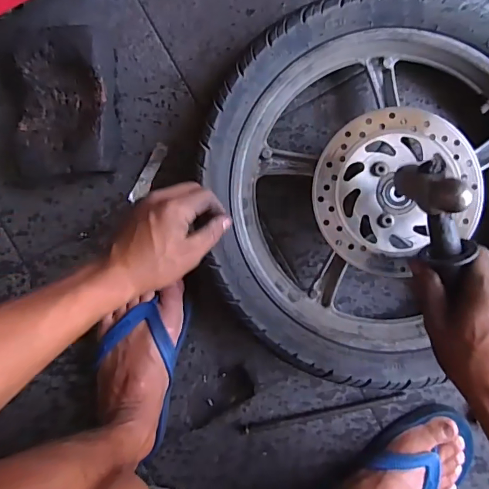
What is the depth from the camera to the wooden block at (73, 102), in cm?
52.1
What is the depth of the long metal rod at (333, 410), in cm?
56.6
